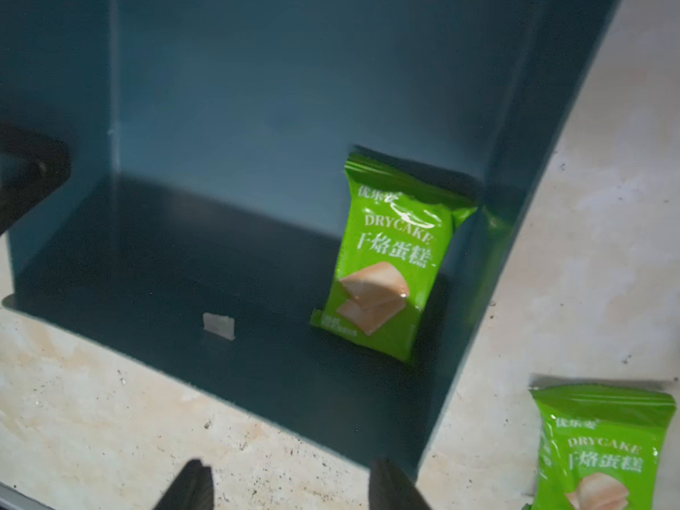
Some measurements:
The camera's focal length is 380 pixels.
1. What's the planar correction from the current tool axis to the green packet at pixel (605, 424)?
right: 13.2 cm and down: 5.5 cm
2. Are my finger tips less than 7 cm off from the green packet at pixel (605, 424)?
no
